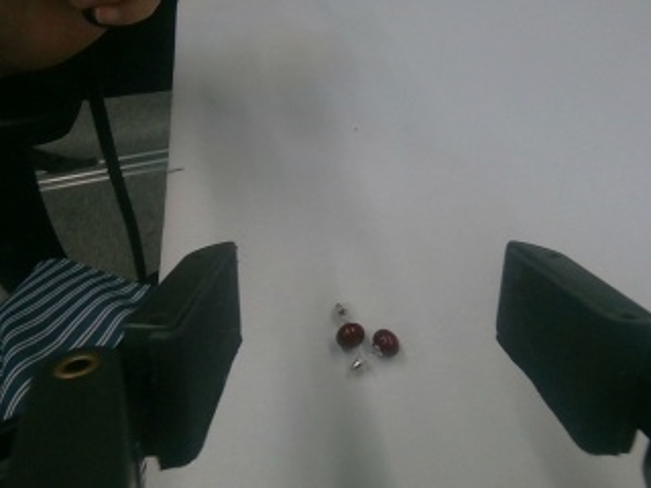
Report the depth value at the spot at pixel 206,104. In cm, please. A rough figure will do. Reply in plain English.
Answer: The spot at pixel 206,104 sits 28 cm from the camera.
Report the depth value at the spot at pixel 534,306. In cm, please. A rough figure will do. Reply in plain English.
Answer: The spot at pixel 534,306 sits 9 cm from the camera.
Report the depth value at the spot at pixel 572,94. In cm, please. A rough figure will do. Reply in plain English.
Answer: The spot at pixel 572,94 sits 27 cm from the camera.
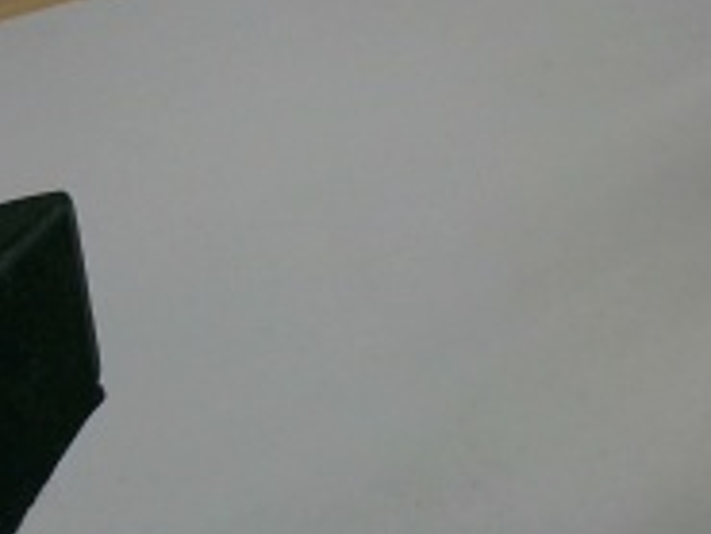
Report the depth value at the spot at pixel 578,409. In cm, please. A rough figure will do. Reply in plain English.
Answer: The spot at pixel 578,409 sits 22 cm from the camera.
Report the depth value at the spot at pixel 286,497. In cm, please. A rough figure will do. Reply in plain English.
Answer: The spot at pixel 286,497 sits 21 cm from the camera.
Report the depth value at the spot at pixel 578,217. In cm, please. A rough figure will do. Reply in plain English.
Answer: The spot at pixel 578,217 sits 28 cm from the camera.
